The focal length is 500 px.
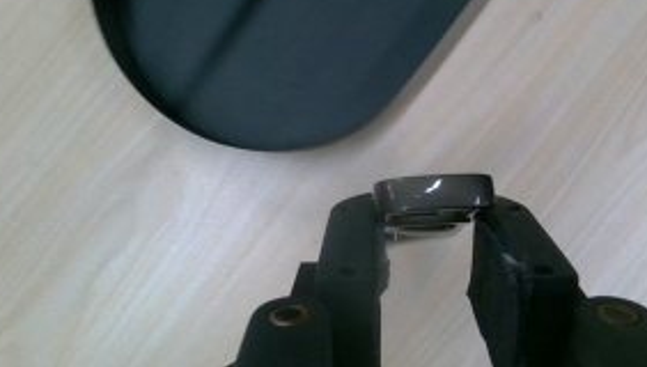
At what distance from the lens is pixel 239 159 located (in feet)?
0.829

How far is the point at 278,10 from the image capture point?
0.821 feet

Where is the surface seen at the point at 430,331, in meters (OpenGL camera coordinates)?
(0.055, -0.076, -0.249)

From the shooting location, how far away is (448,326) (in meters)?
0.249

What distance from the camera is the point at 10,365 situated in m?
0.260

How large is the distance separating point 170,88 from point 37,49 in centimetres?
6.5

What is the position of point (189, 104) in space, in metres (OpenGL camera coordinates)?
(-0.065, 0.038, -0.254)

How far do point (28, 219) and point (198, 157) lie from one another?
8.8cm

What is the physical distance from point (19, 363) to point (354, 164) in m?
0.194

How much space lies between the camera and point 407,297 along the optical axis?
24.9 centimetres

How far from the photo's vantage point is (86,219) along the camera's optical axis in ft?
0.845

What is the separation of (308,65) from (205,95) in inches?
2.07

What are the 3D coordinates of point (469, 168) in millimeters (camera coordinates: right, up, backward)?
(74, 8, -247)

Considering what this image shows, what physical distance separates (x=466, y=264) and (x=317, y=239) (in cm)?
7.7

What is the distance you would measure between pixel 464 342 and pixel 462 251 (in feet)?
0.158

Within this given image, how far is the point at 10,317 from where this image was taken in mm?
260

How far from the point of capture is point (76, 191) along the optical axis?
0.258 m

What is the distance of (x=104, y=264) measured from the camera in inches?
10.13
